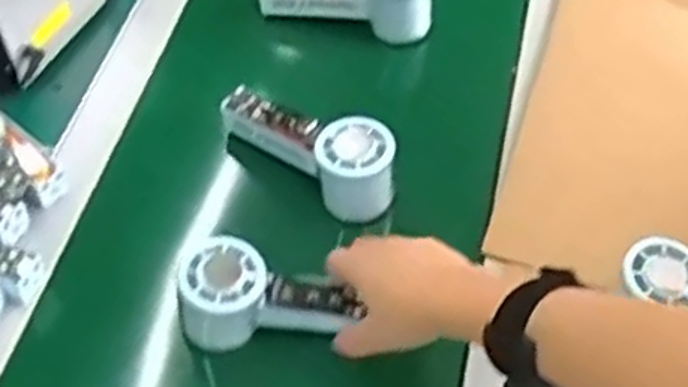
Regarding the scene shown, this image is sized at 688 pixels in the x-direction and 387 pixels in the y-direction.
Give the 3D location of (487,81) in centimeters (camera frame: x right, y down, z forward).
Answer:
(15.4, -11.9, 100.8)

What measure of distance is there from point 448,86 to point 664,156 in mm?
349

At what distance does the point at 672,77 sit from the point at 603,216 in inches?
5.73

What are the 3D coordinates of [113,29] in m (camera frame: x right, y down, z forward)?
(-0.210, -0.149, 0.855)

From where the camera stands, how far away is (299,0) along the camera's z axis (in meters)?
0.817

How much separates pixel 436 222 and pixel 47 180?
45.3cm

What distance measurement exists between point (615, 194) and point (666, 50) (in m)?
0.163

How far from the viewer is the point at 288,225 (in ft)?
2.452

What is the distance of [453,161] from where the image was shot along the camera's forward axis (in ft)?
3.310

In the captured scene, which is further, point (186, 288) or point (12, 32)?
point (12, 32)

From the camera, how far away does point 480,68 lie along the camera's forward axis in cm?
100.6

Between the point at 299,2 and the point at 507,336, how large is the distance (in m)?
0.439

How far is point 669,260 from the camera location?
0.618m

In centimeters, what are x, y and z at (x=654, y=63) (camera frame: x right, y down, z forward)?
(25.1, -10.5, 76.3)

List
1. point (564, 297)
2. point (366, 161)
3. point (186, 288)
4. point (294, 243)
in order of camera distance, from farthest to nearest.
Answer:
point (294, 243)
point (366, 161)
point (186, 288)
point (564, 297)

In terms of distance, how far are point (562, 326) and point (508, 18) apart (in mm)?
612

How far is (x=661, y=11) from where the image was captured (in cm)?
81.4

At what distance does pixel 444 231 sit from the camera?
1012 mm

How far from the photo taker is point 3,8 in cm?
70.9

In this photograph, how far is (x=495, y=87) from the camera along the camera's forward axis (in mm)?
1009

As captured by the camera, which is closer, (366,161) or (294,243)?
(366,161)

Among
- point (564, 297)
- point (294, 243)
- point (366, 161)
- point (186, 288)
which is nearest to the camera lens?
point (564, 297)

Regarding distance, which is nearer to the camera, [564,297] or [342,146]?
[564,297]
